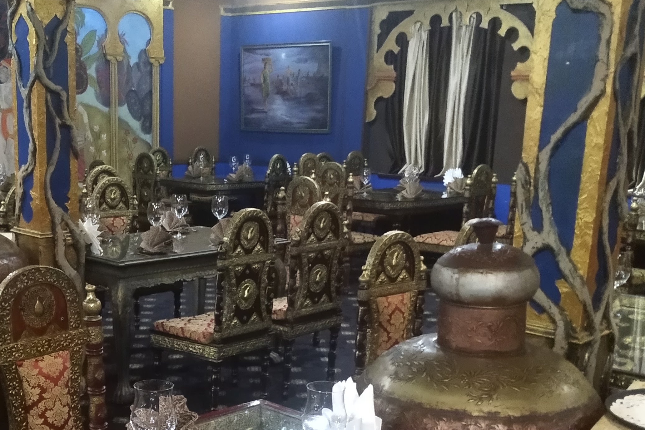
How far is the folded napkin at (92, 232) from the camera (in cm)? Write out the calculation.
Opposite edges: (91, 213), (98, 255)
Actual span: about 22.4 cm
Span in pixels = sqrt((98 - 91)^2 + (255 - 213)^2) = 43 px
Focal length: about 870 px
Distance = focal length * actual span / span in pixels = 870 * 22.4 / 43 = 453.2 cm
